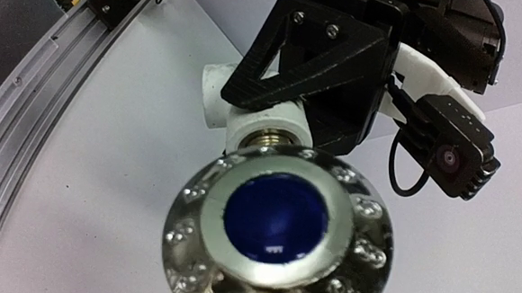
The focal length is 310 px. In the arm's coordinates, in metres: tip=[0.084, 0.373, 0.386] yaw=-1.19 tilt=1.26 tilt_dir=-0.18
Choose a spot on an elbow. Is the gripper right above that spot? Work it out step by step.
Elbow: at (263, 120)
Spot straight below the gripper: (20, 231)
Gap right in the image ≈ -0.003 m
Gap up in the image ≈ 0.056 m
Image right, in the arm's axes = (cos(yaw), sin(yaw)) = (cos(-1.19), sin(-1.19)) = (0.372, -0.928)
Image up, in the arm's axes = (-sin(yaw), cos(yaw)) = (0.928, 0.372)
Move = gap right × image right + gap up × image up = -0.003 × (0.372, -0.928) + 0.056 × (0.928, 0.372) = (0.051, 0.024) m
Target = tip + move = (0.084, 0.373) + (0.051, 0.024) = (0.135, 0.397) m
Length of the move = √(0.051² + 0.024²) = 0.056 m
Lined up (within 0.02 m)? 0.056 ≥ 0.02, so no
